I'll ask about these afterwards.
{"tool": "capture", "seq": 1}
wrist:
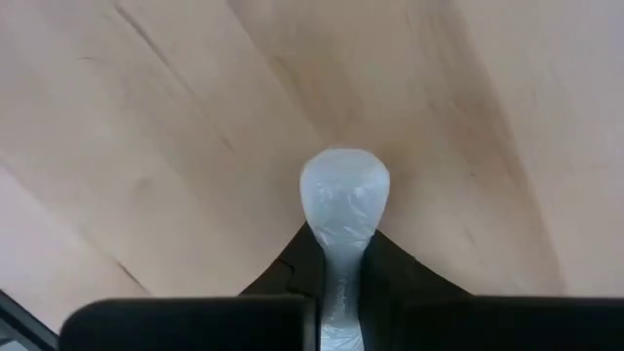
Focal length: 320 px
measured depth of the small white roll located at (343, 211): 84 mm.
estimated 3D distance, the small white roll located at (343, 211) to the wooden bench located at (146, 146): 62 mm.
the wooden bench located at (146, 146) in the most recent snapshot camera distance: 95 mm.
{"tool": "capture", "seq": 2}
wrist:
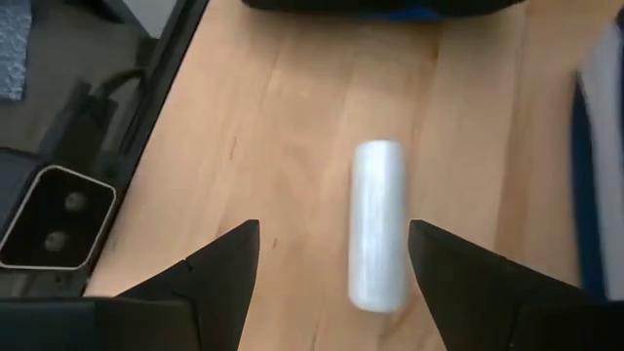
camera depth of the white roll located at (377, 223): 141 mm.
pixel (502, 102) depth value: 169 mm.
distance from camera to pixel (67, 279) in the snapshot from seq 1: 121 mm.
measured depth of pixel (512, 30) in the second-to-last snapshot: 74 mm.
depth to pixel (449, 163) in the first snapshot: 89 mm.
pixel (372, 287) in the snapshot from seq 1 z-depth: 76 mm.
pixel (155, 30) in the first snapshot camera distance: 81 mm.
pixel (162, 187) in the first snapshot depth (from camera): 100 mm.
